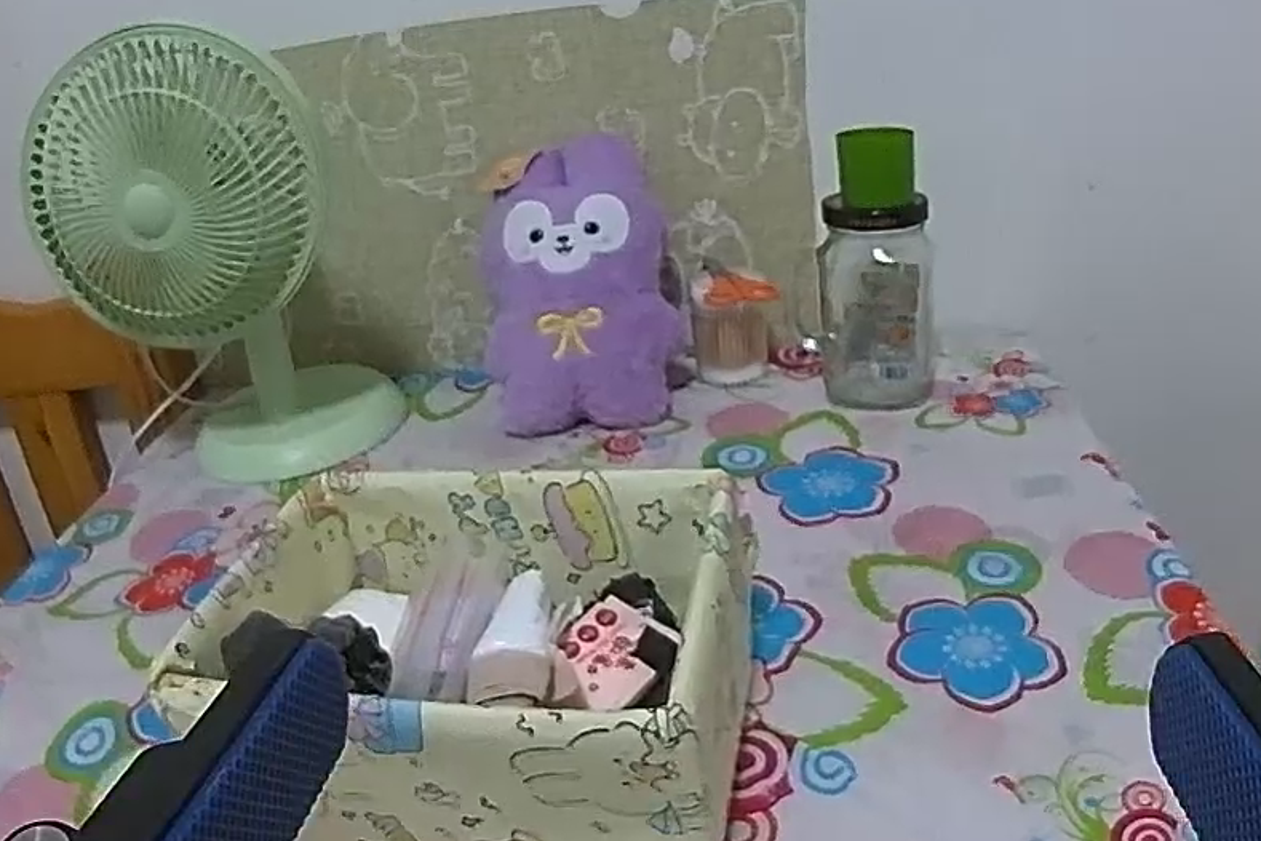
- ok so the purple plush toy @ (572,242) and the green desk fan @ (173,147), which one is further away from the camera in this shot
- the purple plush toy
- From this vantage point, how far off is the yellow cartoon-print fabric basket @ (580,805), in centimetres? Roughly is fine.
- 28 centimetres
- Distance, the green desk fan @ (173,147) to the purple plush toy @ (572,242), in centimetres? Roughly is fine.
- 28 centimetres
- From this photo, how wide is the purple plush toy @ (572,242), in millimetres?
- 119 millimetres
